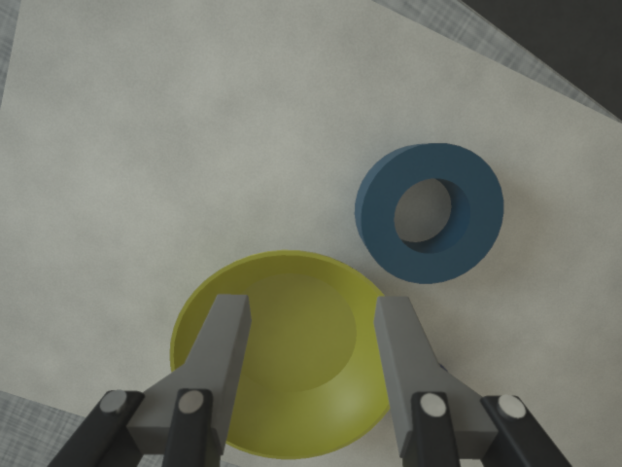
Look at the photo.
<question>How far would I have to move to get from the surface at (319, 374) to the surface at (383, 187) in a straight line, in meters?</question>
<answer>0.103 meters</answer>
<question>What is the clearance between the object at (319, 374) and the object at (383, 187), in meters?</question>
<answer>0.008 meters</answer>
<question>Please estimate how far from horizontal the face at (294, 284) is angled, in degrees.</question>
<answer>0°</answer>
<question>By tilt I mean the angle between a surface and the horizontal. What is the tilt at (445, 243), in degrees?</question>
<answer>89°</answer>
